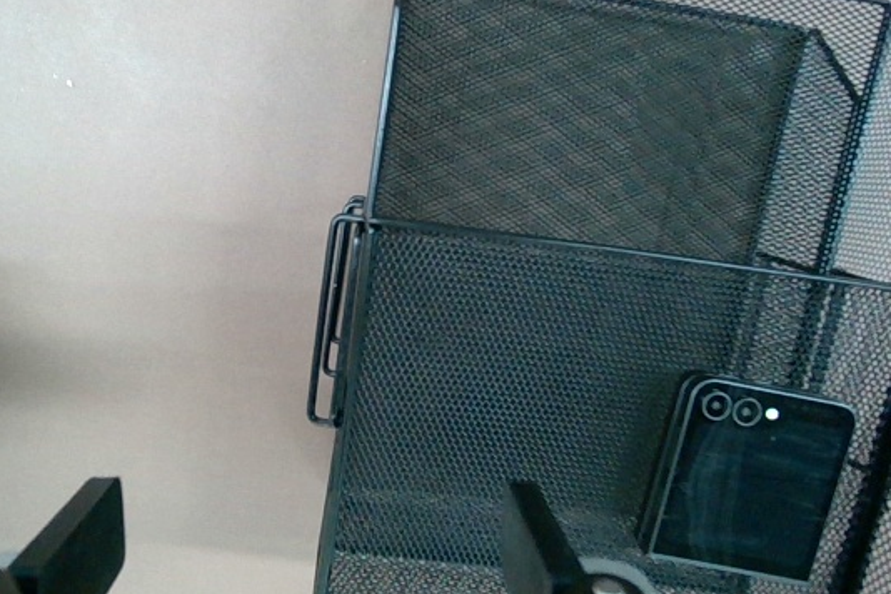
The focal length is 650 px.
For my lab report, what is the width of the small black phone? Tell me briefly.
Something like 7.4 cm.
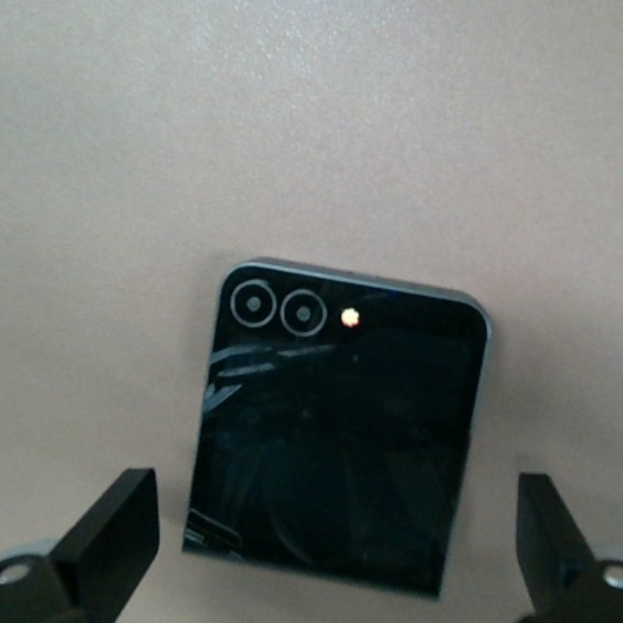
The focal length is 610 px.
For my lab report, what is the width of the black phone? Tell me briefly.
Something like 7.2 cm.
